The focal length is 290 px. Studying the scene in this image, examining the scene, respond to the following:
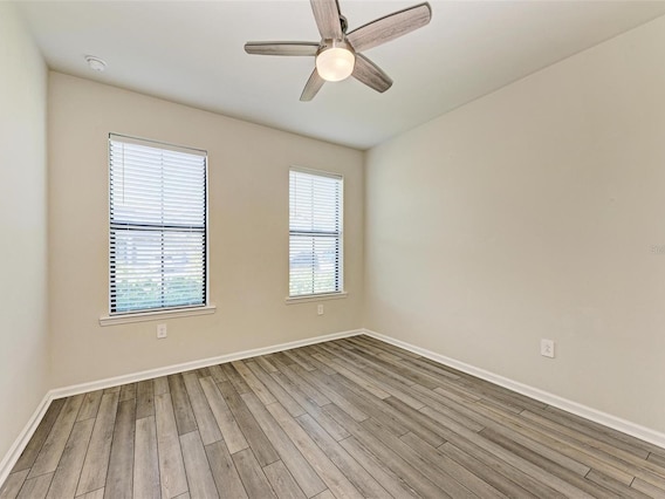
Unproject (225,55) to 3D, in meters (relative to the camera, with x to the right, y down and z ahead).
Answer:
(-0.80, -1.43, 2.08)

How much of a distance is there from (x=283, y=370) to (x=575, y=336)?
243cm

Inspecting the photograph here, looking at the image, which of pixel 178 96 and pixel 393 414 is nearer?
pixel 393 414

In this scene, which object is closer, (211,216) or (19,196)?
(19,196)

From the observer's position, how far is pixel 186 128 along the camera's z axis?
9.08 feet

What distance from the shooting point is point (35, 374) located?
6.24 ft

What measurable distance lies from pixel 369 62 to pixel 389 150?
2.24 m

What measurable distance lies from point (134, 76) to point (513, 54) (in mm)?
2976

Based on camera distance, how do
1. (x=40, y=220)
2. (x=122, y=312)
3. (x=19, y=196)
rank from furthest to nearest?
(x=122, y=312), (x=40, y=220), (x=19, y=196)

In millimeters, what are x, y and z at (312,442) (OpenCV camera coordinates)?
(-137, 1212, 1795)

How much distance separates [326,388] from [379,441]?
0.76 m

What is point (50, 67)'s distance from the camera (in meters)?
2.13

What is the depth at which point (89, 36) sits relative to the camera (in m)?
1.84

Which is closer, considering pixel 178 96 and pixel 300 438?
pixel 300 438

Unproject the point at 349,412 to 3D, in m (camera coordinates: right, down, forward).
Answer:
(0.12, 1.22, 2.14)

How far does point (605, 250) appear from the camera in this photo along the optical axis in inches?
82.8

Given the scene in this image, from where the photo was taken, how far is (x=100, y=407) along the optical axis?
2.09 meters

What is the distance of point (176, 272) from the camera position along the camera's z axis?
277 cm

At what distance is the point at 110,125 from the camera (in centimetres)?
240

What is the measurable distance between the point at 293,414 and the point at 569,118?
3.01m

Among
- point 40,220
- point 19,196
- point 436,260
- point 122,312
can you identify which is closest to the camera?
point 19,196

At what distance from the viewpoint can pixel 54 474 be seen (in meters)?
1.44

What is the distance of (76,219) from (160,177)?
0.77 meters
